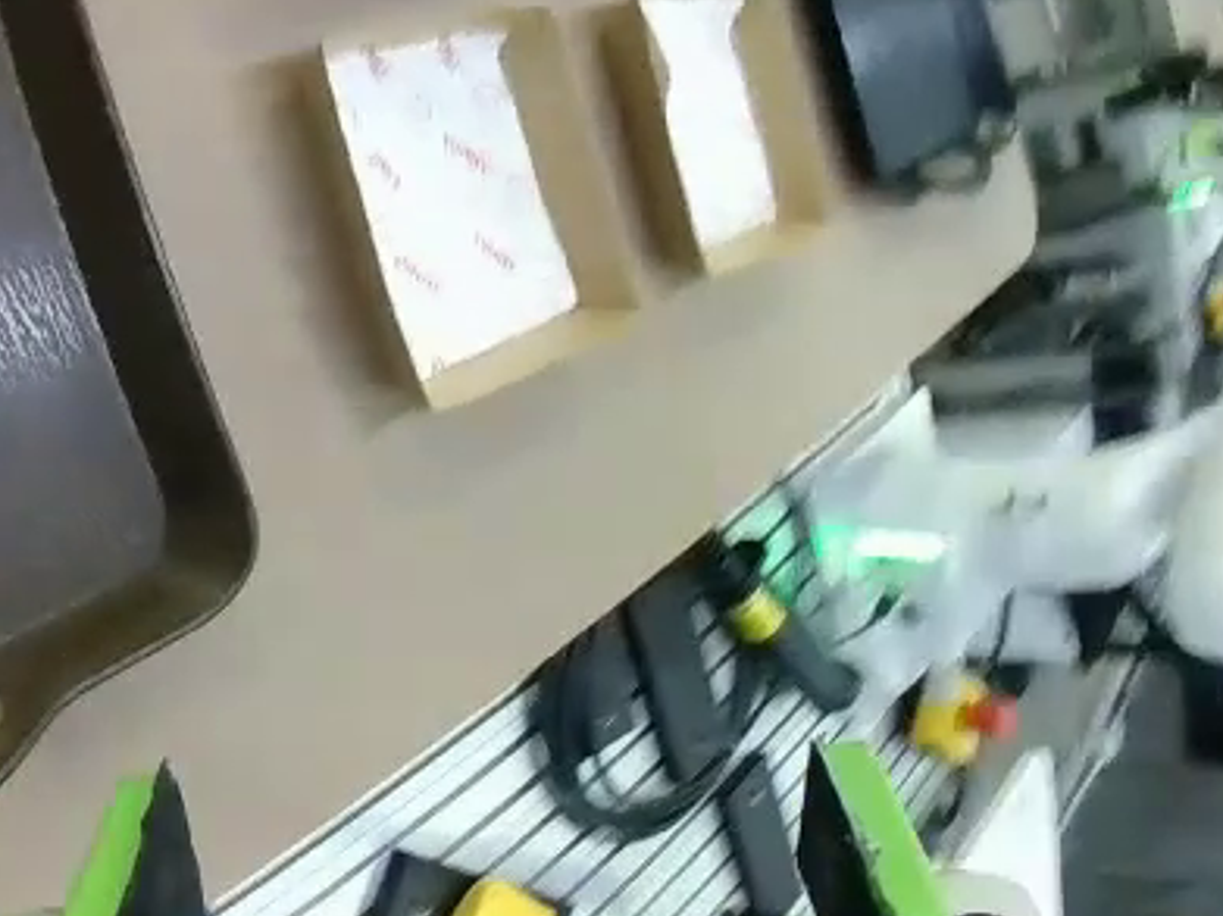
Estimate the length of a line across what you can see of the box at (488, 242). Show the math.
True span ≈ 15.2 cm
Edge pixels: (422, 29), (529, 372)
Span in the image = √((529 - 422)² + (372 - 29)²) = 359 px
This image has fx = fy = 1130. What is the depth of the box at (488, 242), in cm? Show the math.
Distance from the camera = focal length × true span / span in the image = 1130 × 15.2 / 359 = 47.8 cm
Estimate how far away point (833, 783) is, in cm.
12.2
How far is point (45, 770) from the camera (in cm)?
33.5
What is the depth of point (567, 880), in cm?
70.4
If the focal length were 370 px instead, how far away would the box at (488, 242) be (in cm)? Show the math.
Distance from the camera = focal length × true span / span in the image = 370 × 15.2 / 359 = 15.7 cm
